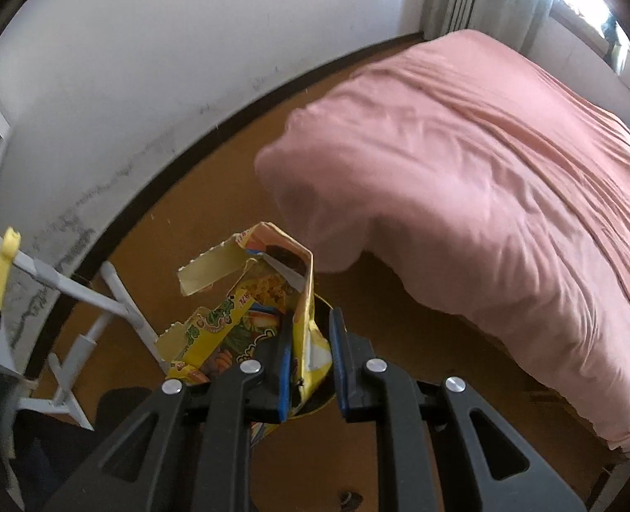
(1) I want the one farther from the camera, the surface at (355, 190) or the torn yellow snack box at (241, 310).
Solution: surface at (355, 190)
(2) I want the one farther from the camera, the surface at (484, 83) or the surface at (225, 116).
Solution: surface at (225, 116)
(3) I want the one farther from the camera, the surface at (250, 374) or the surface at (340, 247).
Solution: surface at (340, 247)
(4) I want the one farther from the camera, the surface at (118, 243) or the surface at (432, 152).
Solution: surface at (118, 243)
